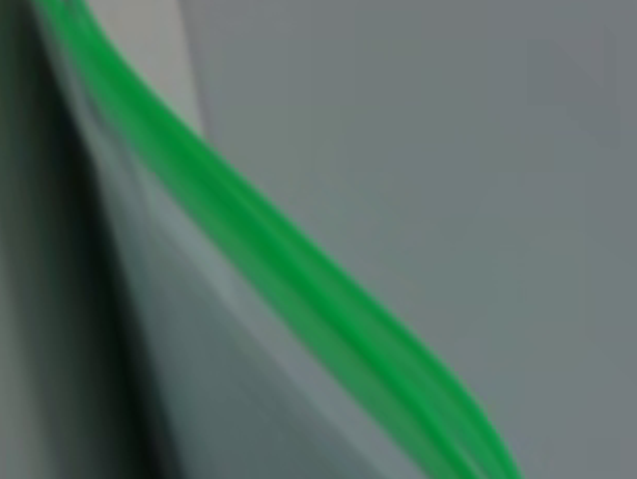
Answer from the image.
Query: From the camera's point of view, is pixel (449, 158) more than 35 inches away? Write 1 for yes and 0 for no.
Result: 0
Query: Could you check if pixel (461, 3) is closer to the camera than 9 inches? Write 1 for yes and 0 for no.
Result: 0
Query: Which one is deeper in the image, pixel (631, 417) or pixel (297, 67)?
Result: pixel (297, 67)
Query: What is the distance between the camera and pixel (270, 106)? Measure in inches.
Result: 19.9 inches
